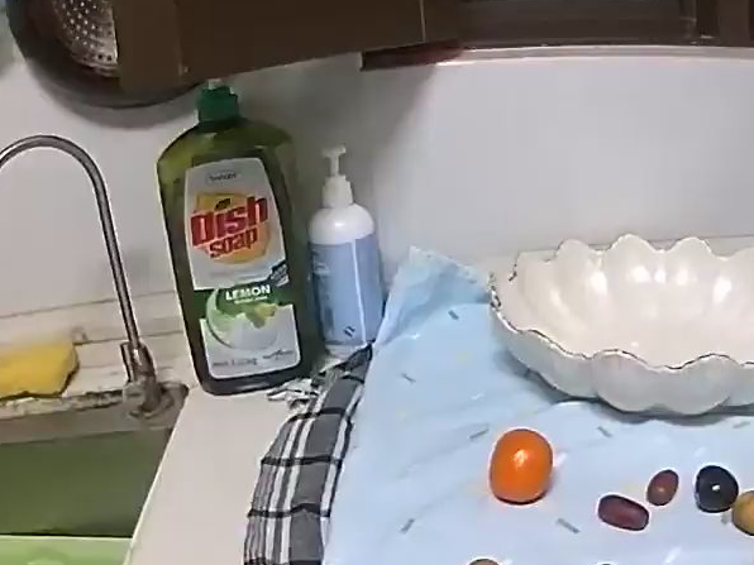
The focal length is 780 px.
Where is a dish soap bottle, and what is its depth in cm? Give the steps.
Position in the image: (235, 236)
Edges: (170, 246), (300, 225)
Size in pixels = sqrt((300 - 170)**2 + (246 - 225)**2) = 132 px
True size ~ 10.6 cm
Distance from the camera = focal length * true size / size in pixels = 780 * 10.6 / 132 = 62.6 cm
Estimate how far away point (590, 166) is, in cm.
71.3
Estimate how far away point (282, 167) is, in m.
0.592
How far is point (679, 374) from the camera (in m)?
0.495
